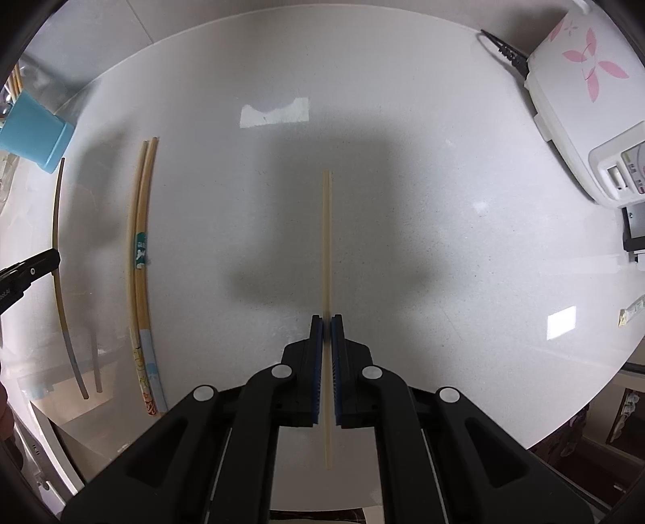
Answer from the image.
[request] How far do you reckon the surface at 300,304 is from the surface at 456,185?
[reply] 14.3 cm
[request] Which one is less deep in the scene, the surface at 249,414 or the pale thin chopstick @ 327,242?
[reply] the surface at 249,414
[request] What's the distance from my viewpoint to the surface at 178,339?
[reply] 15.0 cm
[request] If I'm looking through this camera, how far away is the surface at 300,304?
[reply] 15.5 cm
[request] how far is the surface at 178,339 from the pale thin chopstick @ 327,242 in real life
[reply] 12.8 cm
